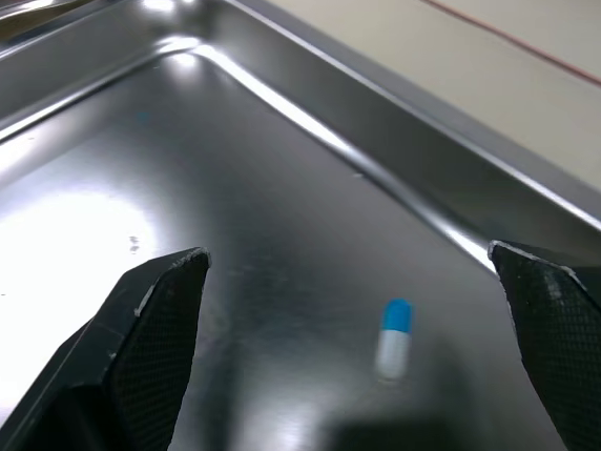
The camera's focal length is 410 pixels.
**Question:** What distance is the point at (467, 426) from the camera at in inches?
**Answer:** 4 inches

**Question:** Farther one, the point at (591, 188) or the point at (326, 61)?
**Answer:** the point at (326, 61)

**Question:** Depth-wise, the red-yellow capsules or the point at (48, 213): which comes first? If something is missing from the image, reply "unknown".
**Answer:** unknown

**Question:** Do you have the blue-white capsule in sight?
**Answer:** yep

